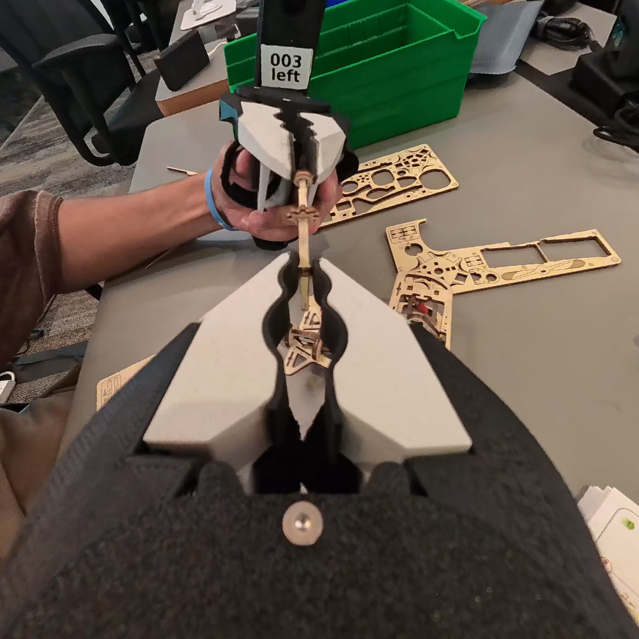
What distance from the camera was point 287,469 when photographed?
0.754ft

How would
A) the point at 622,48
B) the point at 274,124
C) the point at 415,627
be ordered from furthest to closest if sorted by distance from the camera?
the point at 622,48, the point at 274,124, the point at 415,627

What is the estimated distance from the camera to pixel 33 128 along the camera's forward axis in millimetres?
2607

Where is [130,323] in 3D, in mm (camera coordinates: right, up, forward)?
(-196, -3, 339)

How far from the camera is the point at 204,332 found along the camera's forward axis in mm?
91

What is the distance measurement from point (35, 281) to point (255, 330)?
37.3cm

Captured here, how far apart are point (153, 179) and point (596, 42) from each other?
62.2 cm

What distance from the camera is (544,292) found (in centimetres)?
26.8

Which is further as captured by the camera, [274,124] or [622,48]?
[622,48]

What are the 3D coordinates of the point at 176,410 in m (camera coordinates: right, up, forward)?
(-0.031, -0.019, 0.072)

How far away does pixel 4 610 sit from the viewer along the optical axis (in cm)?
4.7

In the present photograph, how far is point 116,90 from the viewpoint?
114.1 centimetres

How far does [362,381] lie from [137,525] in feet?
0.16

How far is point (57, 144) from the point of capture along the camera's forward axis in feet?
7.58

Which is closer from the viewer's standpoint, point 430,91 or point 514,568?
point 514,568

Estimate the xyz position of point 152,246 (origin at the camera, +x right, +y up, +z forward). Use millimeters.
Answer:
(-186, 83, 357)

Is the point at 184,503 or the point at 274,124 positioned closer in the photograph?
the point at 184,503

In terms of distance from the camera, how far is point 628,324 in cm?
24.3

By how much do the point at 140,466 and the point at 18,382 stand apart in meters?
1.51

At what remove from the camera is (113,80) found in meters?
1.12

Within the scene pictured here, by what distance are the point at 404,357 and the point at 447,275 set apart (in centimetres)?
22.8

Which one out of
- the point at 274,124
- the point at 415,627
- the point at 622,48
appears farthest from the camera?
the point at 622,48
